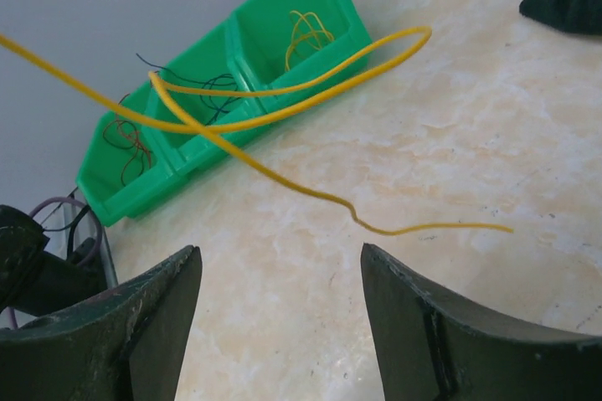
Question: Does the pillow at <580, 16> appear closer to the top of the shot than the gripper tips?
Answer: yes

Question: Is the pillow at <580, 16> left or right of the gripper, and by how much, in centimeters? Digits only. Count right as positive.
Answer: +20

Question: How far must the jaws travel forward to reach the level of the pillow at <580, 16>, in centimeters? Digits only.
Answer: 17

